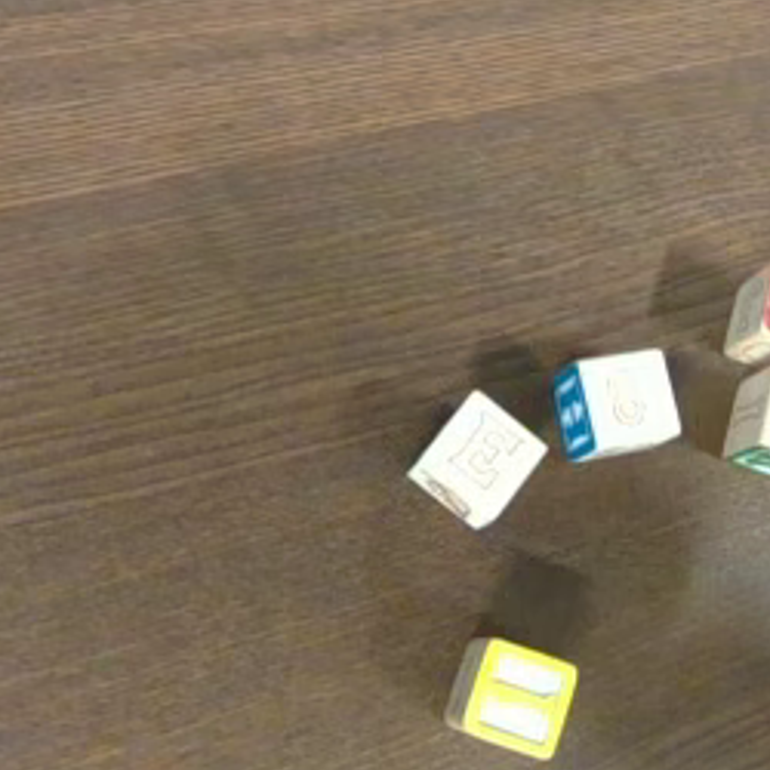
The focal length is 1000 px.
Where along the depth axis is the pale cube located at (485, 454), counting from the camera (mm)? 317 mm.
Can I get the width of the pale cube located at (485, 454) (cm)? 2.9 cm.
